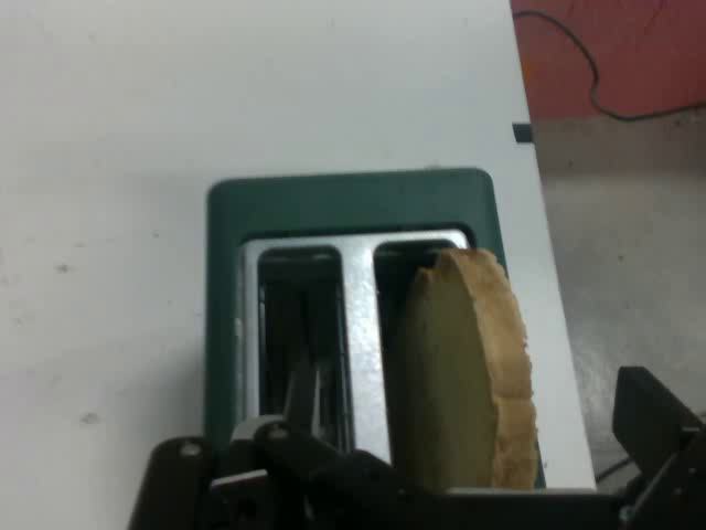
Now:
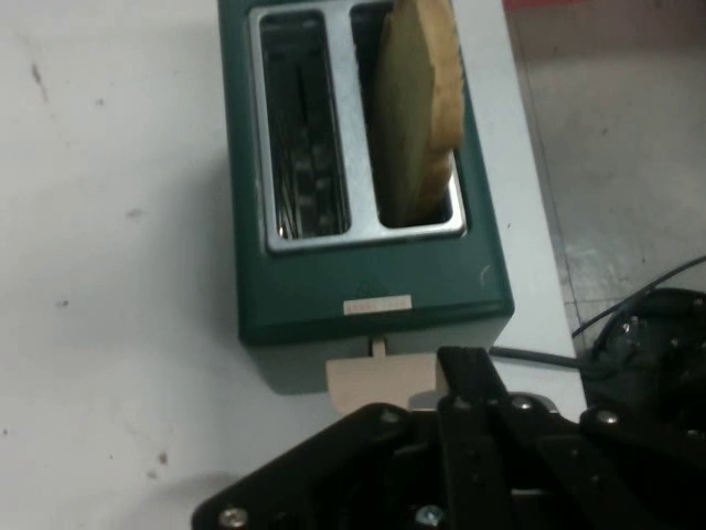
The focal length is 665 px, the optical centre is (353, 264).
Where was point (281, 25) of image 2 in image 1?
[285, 258]
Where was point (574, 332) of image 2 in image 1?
hidden
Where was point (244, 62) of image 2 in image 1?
[233, 312]
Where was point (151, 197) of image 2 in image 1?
[112, 396]
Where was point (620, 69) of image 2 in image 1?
[637, 190]
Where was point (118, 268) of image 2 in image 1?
[61, 493]
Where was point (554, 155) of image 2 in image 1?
[567, 279]
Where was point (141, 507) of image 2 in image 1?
out of view
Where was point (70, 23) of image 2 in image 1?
[38, 168]
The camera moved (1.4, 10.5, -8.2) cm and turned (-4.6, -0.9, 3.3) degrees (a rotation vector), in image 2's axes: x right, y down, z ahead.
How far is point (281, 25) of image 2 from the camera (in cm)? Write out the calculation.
In image 1: (285, 258)
Lens distortion: small
Corrected for the turn = (285, 258) rotated by (4.6, 0.9, -3.3) degrees = (294, 208)
Disparity in y = 208 - 25 = 183 px
Pixels from centre = 208 - 264 = -56 px
Depth = (focal length * move down - pixels from centre * move ahead) / disparity = (665 * 10.5 - (-56) * (-8.2)) / 183 = (6982.5 - 459.2) / 183 = 6523.3 / 183 = 35.6 cm
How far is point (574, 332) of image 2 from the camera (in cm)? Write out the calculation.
In image 1: hidden, so can't triangulate
Depth ≈ 104.4 cm
